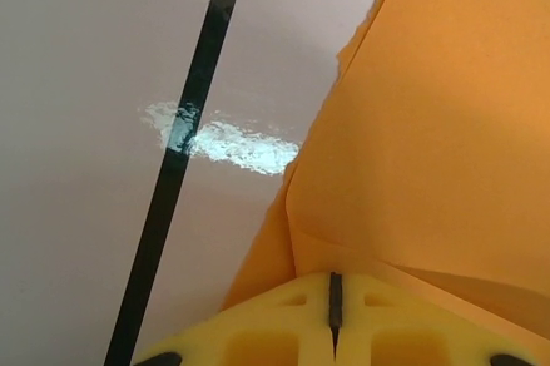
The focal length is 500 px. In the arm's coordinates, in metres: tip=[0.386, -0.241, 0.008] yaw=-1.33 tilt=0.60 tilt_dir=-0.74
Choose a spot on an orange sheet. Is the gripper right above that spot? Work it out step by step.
Orange sheet: at (519, 65)
Where the gripper would land: (332, 295)
Error right in the image ~ 0.046 m
Error up in the image ~ 0.043 m
Image right, in the arm's axes = (cos(yaw), sin(yaw)) = (cos(-1.33), sin(-1.33)) = (0.238, -0.971)
Image up, in the arm's axes = (-sin(yaw), cos(yaw)) = (0.971, 0.238)
Move = error right * image right + error up * image up = 0.046 * (0.238, -0.971) + 0.043 * (0.971, 0.238) = (0.053, -0.034) m
New position = tip + move = (0.386, -0.241) + (0.053, -0.034) = (0.439, -0.275) m
Distance to move = sqrt(0.053**2 + (-0.034)**2) = 0.063 m
Lined up (within 0.02 m)? 0.063 >= 0.02, so no
